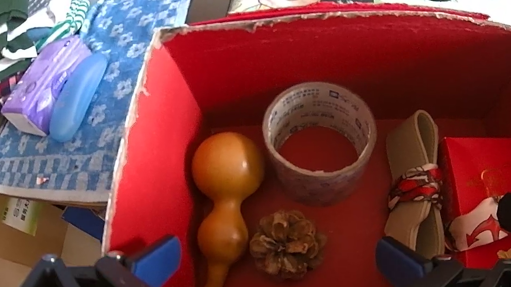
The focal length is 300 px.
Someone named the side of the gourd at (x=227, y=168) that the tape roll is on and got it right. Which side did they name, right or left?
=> right
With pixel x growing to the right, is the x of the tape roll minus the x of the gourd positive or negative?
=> positive
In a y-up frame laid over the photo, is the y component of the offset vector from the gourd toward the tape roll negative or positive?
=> positive
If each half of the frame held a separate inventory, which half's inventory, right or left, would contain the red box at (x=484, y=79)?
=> right
